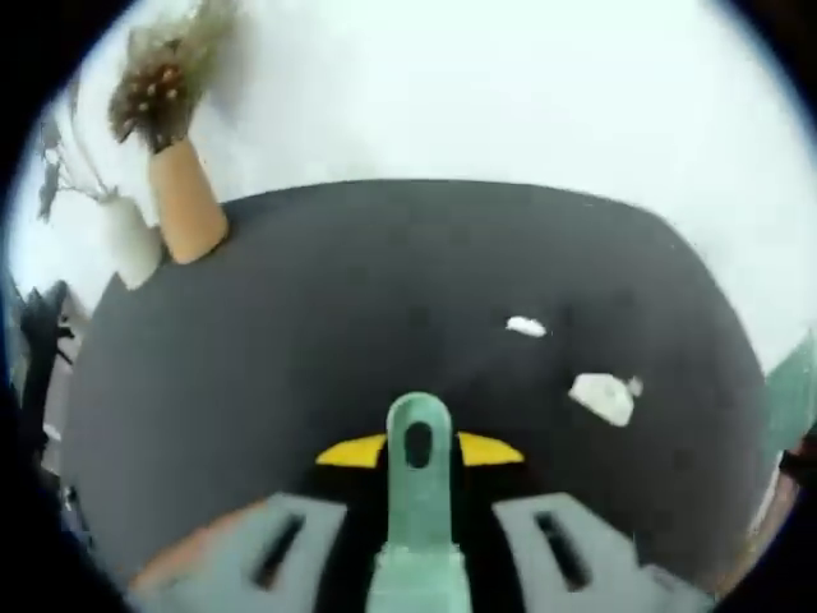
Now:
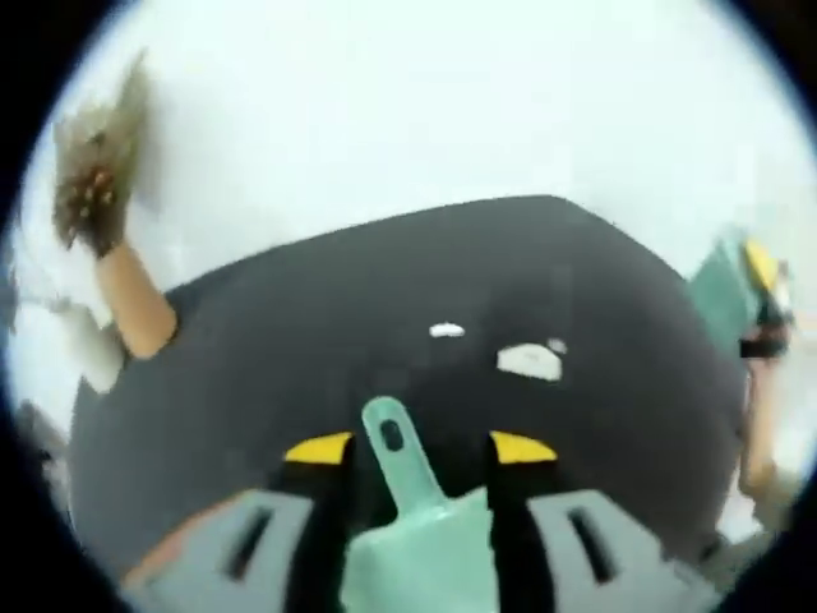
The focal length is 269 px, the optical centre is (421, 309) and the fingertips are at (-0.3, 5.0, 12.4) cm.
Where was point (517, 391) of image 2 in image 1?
[583, 430]
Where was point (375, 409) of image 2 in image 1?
[408, 409]
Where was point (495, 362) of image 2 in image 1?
[570, 386]
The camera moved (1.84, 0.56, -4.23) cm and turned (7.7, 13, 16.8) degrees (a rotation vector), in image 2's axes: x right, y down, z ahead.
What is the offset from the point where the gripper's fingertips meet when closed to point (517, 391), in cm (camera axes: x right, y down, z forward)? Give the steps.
Same point in image 1: (583, 430)
Lens distortion: too large to triangulate
Depth ≈ 21.4 cm
Right of the camera ≈ 8.3 cm
Down from the camera ≈ 7.1 cm
From the fingertips = (right, down, depth) - fingertips = (8.3, 7.1, 21.4) - (-0.3, 5.0, 12.4) = (8.6, 2.1, 9.0) cm
Between the fingers? no
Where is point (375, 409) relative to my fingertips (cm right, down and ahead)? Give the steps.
Same point in image 1: (408, 409)
Lens distortion: small
With the camera's turn undone = (408, 409) rotated by (-7.7, -13, -16.8) degrees = (381, 464)
Disparity in y = 464 - 409 = 55 px
Pixels from centre = 464 - 309 = 155 px
Depth = (focal length × move down - pixels from centre × move ahead) / disparity = (269 × 0.56 - 155 × (-4.23)) / 55 = (150.64 - (-655.65)) / 55 = 806.29 / 55 = 14.7 cm
Right of the camera ≈ -2.6 cm
Down from the camera ≈ 5.8 cm
From the fingertips = (right, down, depth) - fingertips = (-2.6, 5.8, 14.7) - (-0.3, 5.0, 12.4) = (-2.3, 0.8, 2.3) cm
Between the fingers? no
